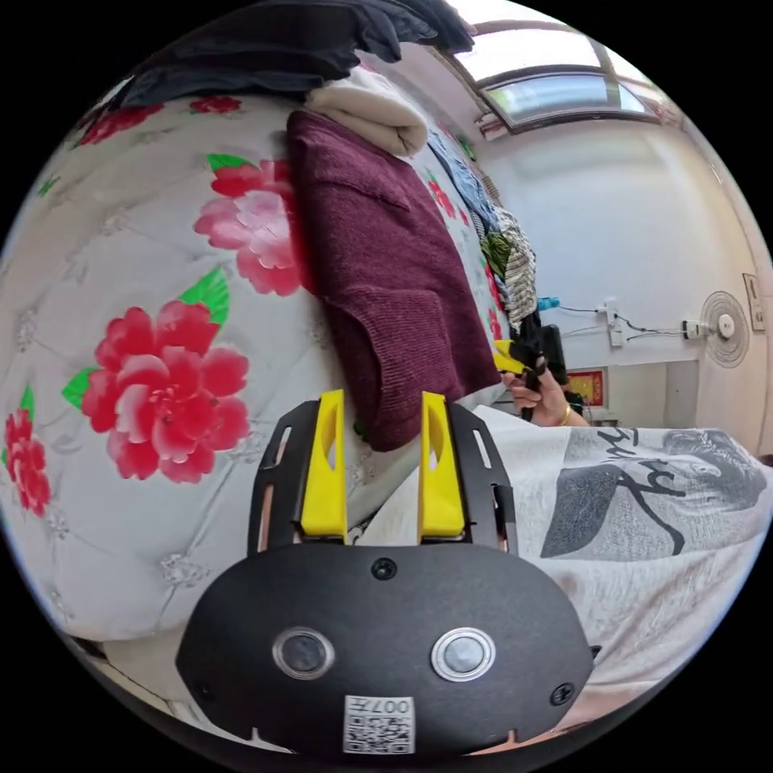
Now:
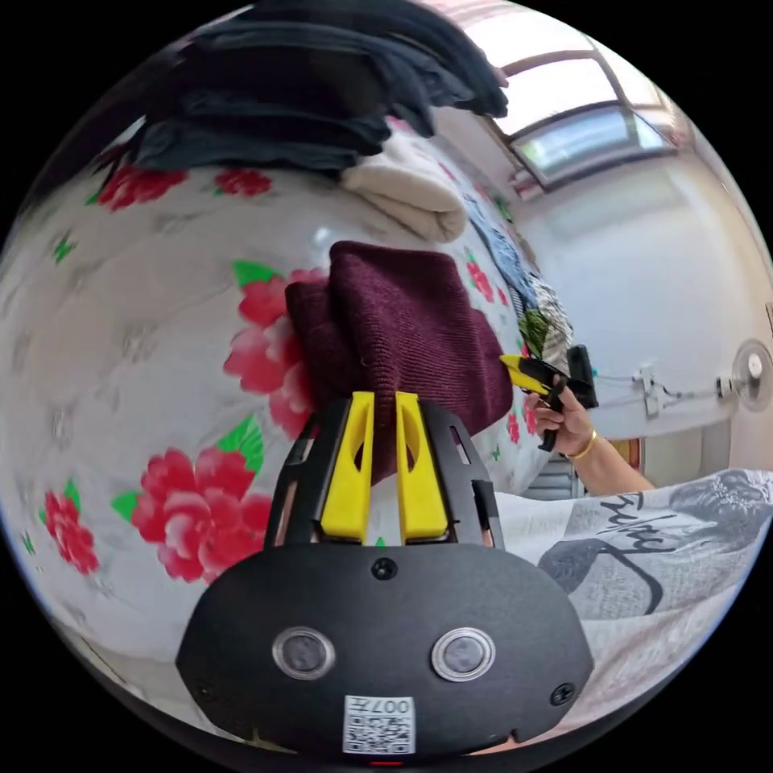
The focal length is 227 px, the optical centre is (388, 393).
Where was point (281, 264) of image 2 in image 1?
[251, 155]
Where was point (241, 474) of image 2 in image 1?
[205, 327]
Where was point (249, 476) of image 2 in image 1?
[213, 328]
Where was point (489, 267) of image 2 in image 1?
[449, 190]
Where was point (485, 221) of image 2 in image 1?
[446, 152]
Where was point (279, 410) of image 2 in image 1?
[246, 263]
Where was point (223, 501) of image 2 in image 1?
[183, 360]
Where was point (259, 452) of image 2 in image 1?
[225, 303]
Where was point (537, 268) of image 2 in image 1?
[500, 203]
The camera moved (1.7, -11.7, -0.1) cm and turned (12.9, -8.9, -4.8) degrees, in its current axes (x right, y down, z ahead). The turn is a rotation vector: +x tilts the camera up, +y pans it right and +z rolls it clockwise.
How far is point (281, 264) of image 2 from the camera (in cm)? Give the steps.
Same point in image 1: (251, 155)
Lens distortion: too large to triangulate
Depth by eye ≈ 26.5 cm
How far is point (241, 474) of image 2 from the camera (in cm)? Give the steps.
Same point in image 1: (205, 327)
Lens distortion: too large to triangulate
Depth by eye ≈ 19.9 cm
